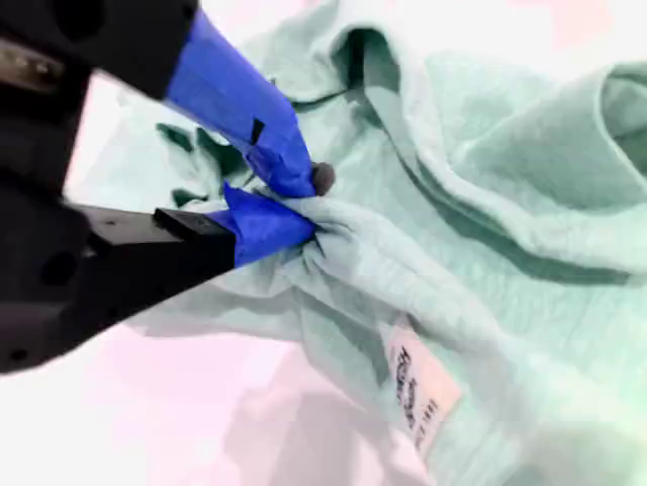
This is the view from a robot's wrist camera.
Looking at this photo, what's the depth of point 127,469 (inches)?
7in.
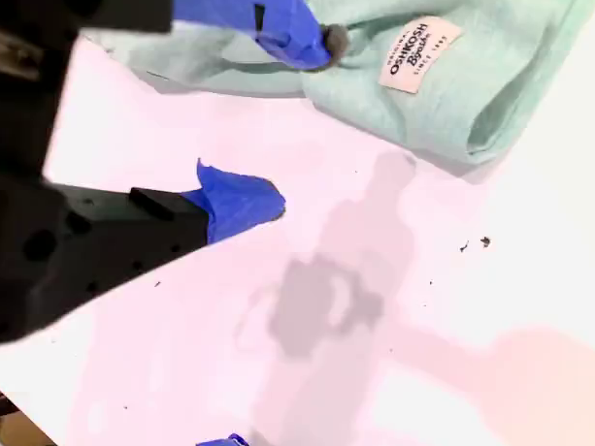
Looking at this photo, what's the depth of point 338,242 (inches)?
7in.
